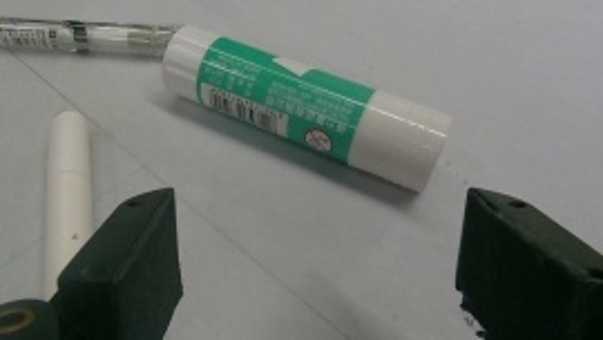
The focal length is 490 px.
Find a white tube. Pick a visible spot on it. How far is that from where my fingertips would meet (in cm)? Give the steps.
Where the fingertips would meet: pixel (314, 233), depth ≈ 11.2 cm
White tube: pixel (360, 124), depth ≈ 14.9 cm
Forward = object depth - fingertip depth = 14.9 - 11.2 = 3.7 cm
Right of the fingertips ≈ 1.7 cm
Down from the fingertips ≈ -3.1 cm
Total distance = √(forward² + right² + down²) = √(3.7² + 1.7² + (-3.1)²) = 5.1 cm
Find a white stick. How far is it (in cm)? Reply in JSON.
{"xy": [68, 233], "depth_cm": 13.3}
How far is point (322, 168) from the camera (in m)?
0.17
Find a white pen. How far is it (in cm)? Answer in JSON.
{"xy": [65, 34], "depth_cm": 18.9}
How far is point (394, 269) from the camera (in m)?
0.14
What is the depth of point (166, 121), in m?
0.17
